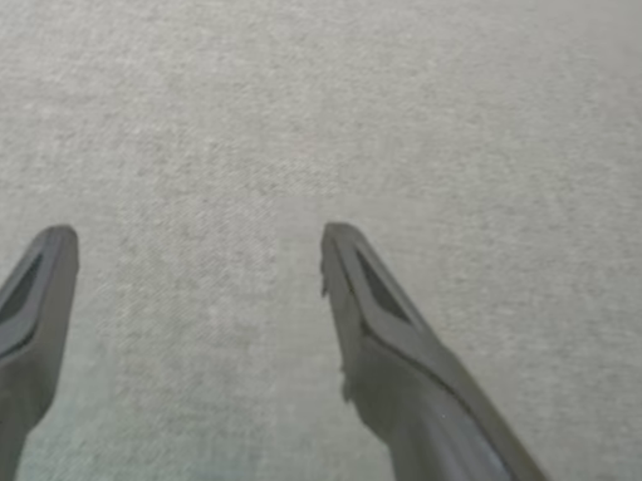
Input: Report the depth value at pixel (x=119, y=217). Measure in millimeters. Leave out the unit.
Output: 156
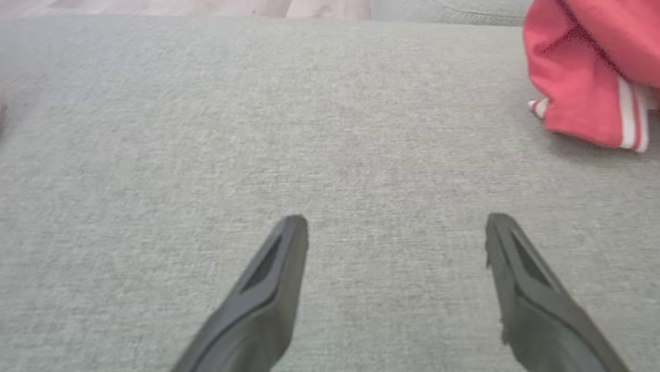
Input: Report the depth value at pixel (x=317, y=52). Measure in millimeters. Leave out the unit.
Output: 299
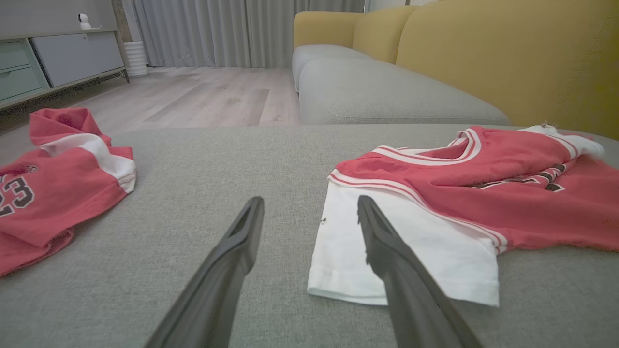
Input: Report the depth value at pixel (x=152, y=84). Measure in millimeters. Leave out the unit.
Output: 2294
